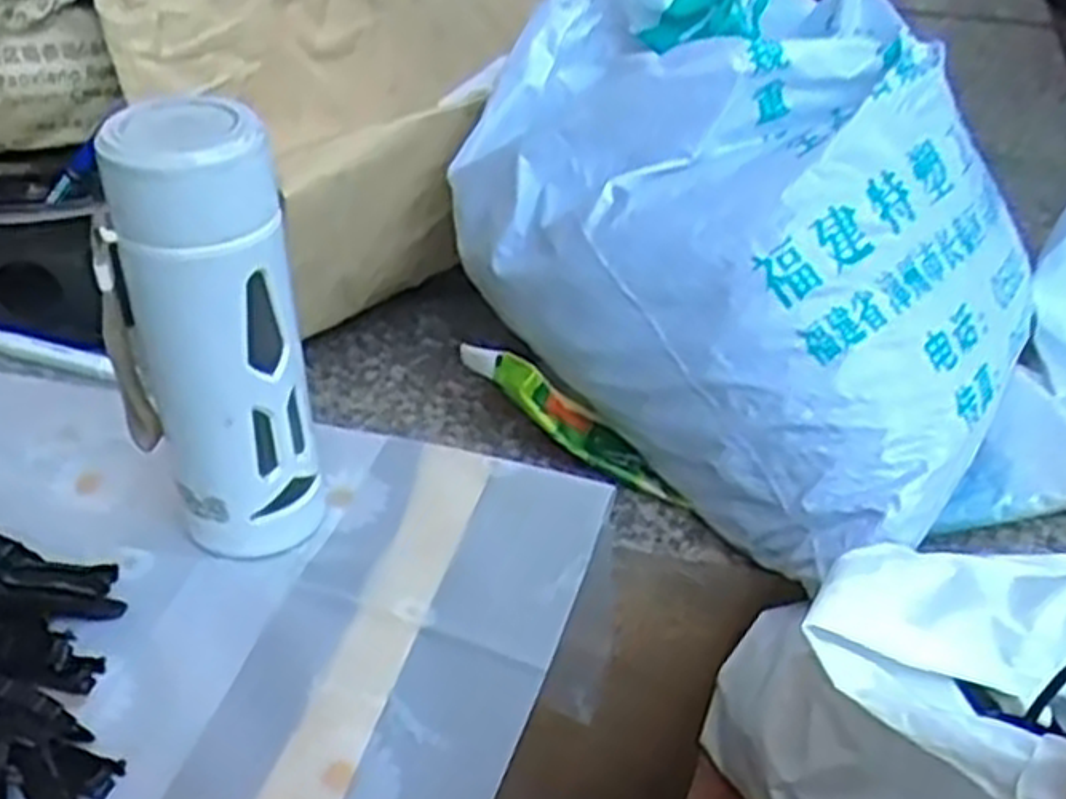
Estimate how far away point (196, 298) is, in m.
0.489
